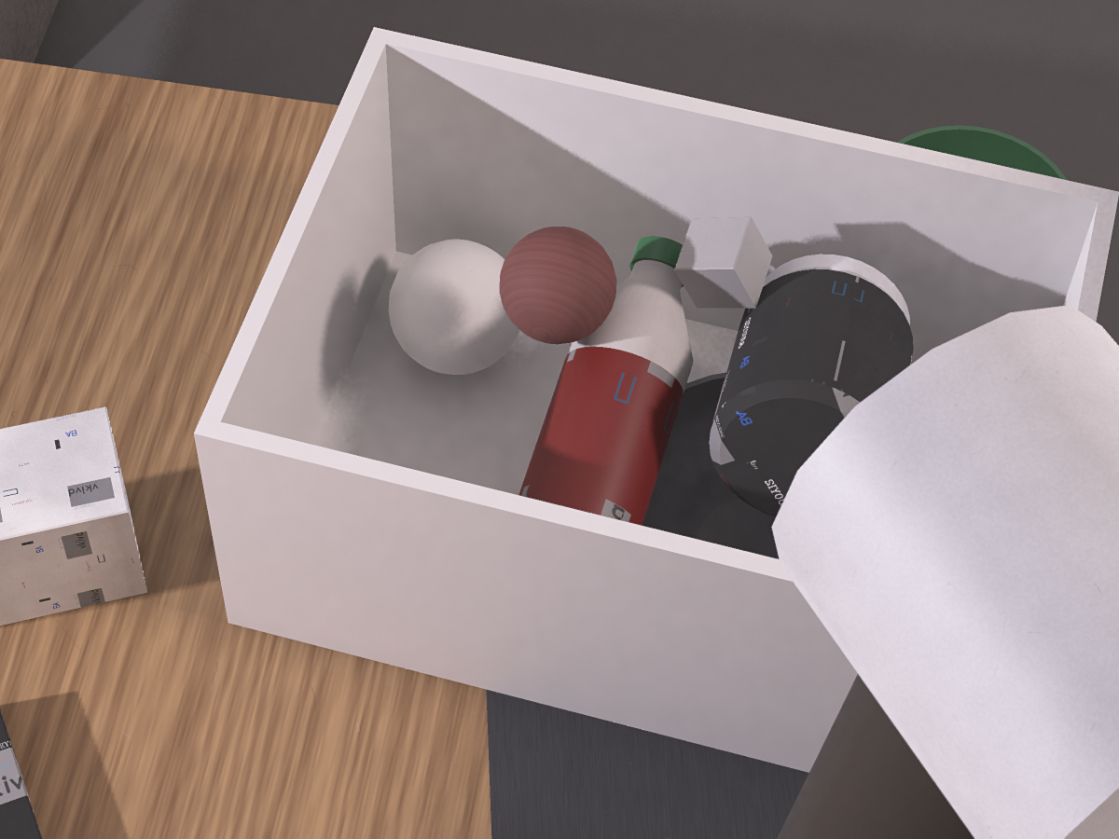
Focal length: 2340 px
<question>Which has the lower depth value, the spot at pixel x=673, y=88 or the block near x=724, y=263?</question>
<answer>The block near x=724, y=263.</answer>
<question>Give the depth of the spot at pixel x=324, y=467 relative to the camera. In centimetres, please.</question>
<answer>103.8cm.</answer>
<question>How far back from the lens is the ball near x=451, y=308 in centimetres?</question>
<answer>121.7cm.</answer>
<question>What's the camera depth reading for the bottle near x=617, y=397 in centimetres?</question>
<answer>112.4cm.</answer>
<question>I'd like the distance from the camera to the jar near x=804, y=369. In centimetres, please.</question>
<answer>108.6cm.</answer>
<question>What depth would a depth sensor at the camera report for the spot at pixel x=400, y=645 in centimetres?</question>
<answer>115.4cm.</answer>
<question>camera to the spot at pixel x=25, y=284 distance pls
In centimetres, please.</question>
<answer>130.4cm.</answer>
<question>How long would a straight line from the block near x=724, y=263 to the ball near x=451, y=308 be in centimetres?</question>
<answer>16.1cm.</answer>
